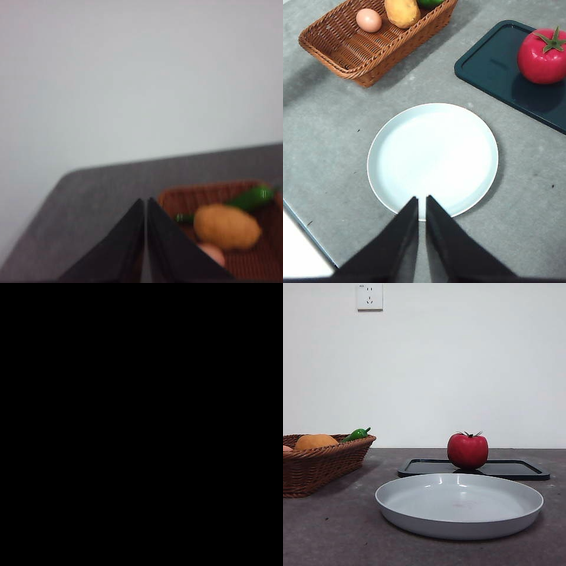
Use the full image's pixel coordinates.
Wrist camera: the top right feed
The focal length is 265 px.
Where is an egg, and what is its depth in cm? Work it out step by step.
Position in the image: (369, 21)
Endpoints: (360, 28), (376, 12)
Span in pixels = sqrt((376 - 360)^2 + (28 - 12)^2) = 23 px
Actual span ≈ 4.4 cm
Distance from the camera = focal length * actual span / span in pixels = 265 * 4.4 / 23 = 50.7 cm
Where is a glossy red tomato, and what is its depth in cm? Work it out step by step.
Position in the image: (547, 56)
Endpoints: (547, 28), (547, 84)
Span in pixels = 84 - 28 = 56 px
Actual span ≈ 7.8 cm
Distance from the camera = focal length * actual span / span in pixels = 265 * 7.8 / 56 = 36.9 cm
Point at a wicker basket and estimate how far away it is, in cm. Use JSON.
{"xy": [345, 53], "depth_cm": 54.0}
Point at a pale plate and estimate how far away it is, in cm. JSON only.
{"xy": [404, 135], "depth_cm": 41.6}
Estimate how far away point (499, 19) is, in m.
0.520
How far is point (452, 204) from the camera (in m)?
0.347
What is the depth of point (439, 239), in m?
0.084
